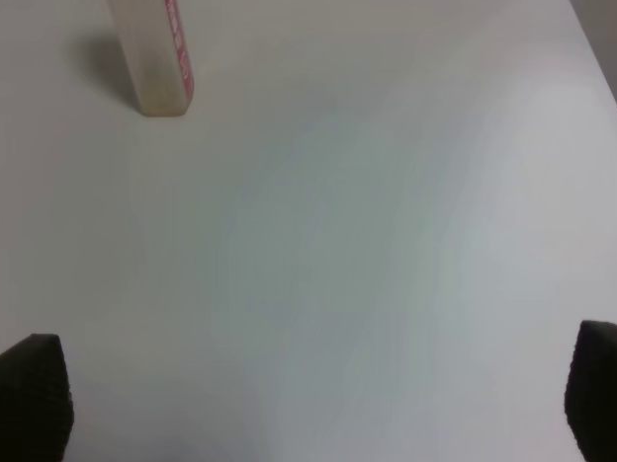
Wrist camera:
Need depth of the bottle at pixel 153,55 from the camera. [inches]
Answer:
Maybe 17.7 in.
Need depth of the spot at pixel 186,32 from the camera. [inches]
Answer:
Maybe 22.5 in.
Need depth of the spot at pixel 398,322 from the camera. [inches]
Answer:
Maybe 14.7 in.
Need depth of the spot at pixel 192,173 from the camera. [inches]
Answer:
Maybe 17.9 in.
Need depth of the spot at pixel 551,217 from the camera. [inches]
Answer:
Maybe 16.8 in.
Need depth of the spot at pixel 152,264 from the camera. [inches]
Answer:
Maybe 15.8 in.
